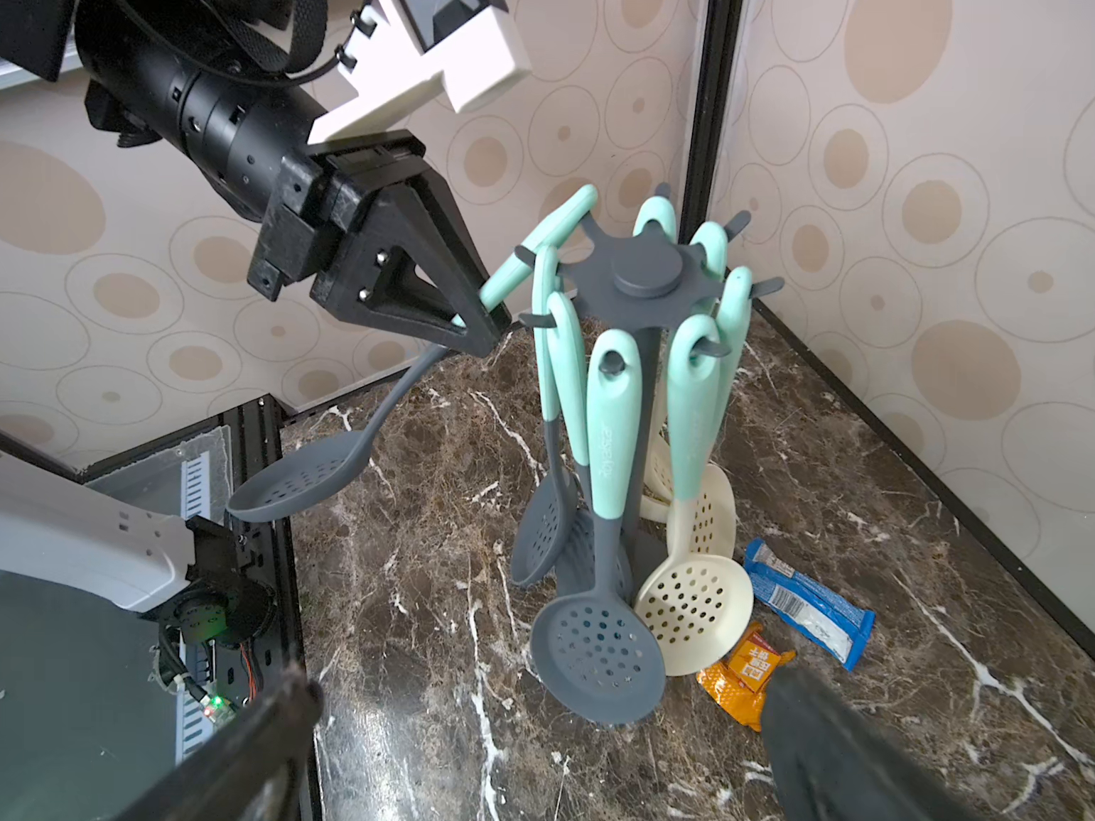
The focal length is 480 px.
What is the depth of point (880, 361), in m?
0.588
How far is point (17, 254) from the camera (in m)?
0.482
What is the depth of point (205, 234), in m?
0.537
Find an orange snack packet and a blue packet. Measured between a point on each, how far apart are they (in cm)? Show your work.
Orange snack packet: at (732, 679), depth ≈ 44.9 cm
Blue packet: at (832, 623), depth ≈ 45.7 cm
Gap across the image ≈ 10.9 cm
Depth gap = 45.7 − 44.9 = 0.8 cm
Distance = √(gap across the image² + depth gap²) = √(10.9² + 0.8²) = 10.9 cm
